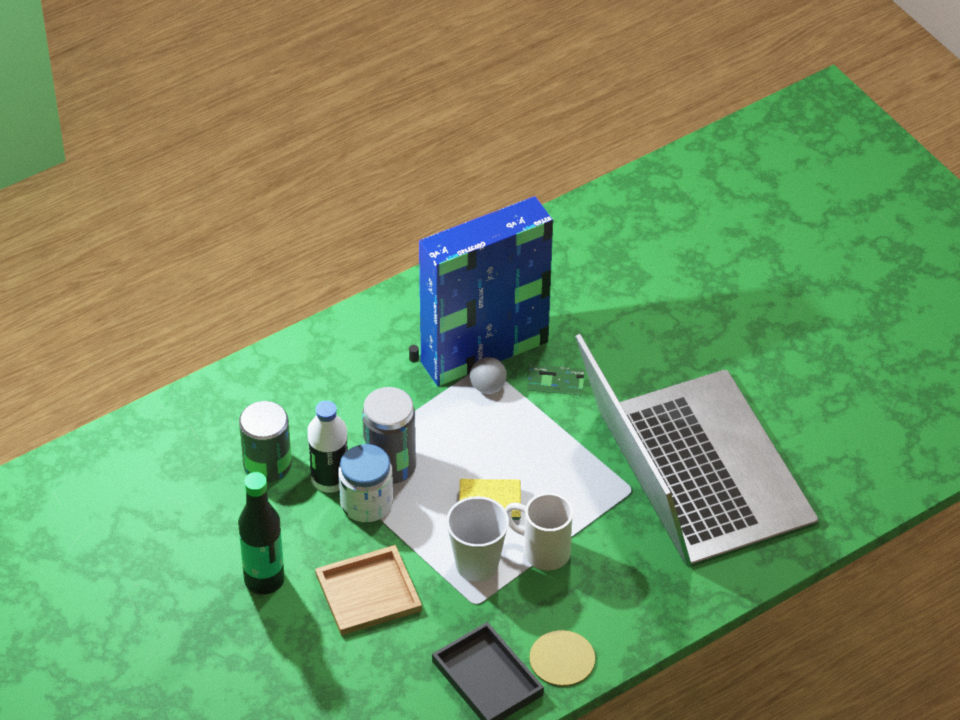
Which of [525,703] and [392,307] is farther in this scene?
[392,307]

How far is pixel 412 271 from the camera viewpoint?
432.7 cm

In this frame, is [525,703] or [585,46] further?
[585,46]

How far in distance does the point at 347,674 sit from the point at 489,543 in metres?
0.275

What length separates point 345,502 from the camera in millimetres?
3971

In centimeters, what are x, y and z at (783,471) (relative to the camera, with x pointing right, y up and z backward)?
(45.9, -16.9, -404.8)

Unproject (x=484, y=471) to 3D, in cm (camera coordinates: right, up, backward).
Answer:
(0.7, -16.9, -405.6)

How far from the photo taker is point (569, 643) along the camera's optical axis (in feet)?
12.633

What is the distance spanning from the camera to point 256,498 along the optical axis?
3759mm

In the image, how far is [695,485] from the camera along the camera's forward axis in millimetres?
4029

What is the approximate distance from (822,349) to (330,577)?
883 mm

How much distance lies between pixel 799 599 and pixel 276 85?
1674 millimetres

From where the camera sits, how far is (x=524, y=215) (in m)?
4.022

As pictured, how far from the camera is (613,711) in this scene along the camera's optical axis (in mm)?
4675

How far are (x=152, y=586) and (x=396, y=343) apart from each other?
1.926 feet

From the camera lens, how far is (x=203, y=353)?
204.97 inches

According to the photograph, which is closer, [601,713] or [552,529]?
[552,529]
